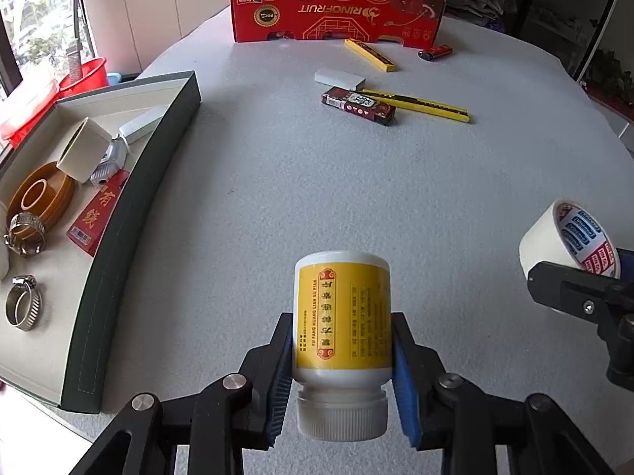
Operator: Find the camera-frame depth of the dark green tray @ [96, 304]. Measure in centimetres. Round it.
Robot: roughly 13 centimetres
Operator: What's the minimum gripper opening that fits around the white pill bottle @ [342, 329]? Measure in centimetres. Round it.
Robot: roughly 3 centimetres
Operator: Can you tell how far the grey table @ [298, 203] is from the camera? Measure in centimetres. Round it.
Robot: roughly 21 centimetres
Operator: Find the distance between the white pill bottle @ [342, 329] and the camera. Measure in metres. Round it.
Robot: roughly 0.09 metres
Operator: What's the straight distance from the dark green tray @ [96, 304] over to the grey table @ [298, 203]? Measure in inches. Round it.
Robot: roughly 6 inches
